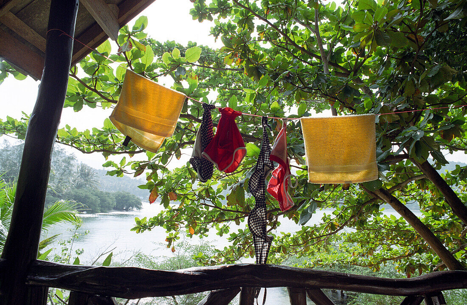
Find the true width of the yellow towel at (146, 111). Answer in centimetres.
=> 47
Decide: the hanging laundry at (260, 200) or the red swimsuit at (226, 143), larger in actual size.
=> hanging laundry
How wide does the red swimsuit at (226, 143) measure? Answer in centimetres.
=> 22
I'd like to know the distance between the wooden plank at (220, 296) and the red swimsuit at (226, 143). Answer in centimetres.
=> 86
